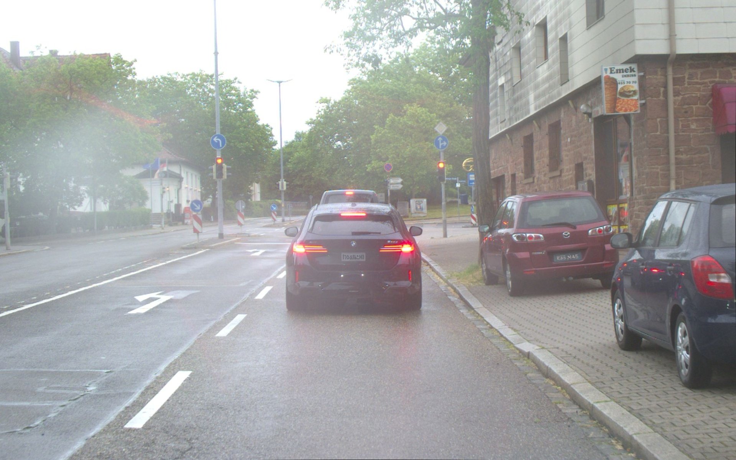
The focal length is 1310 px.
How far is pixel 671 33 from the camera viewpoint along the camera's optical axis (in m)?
23.2

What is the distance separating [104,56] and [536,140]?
43.4 metres

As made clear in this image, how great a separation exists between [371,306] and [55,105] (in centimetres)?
5989

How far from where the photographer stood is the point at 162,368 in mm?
11922

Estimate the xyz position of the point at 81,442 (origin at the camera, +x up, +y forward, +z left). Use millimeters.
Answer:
(-1361, 8281, 1793)

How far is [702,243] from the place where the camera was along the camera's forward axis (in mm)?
9335

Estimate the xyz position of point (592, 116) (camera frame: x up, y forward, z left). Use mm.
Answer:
(2401, 29166, -5048)

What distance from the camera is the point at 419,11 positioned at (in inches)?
1020

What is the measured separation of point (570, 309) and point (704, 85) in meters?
7.65

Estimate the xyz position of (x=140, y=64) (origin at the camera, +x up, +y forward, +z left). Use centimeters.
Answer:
(935, 7689, 1318)

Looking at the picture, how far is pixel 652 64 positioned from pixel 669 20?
973 millimetres

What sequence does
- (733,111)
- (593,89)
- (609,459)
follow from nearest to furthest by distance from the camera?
(609,459) → (733,111) → (593,89)

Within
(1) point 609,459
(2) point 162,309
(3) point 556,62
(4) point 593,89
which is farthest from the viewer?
(3) point 556,62

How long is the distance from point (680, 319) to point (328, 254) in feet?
27.3

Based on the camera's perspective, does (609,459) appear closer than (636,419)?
Yes

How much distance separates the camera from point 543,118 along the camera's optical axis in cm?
3504

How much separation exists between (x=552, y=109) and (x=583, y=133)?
263 centimetres

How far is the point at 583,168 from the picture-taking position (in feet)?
99.7

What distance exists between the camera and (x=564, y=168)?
33219 millimetres

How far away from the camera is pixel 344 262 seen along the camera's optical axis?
1728cm

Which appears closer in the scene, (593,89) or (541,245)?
(541,245)

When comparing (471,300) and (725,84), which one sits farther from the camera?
(725,84)

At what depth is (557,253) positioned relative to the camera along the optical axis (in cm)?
1906
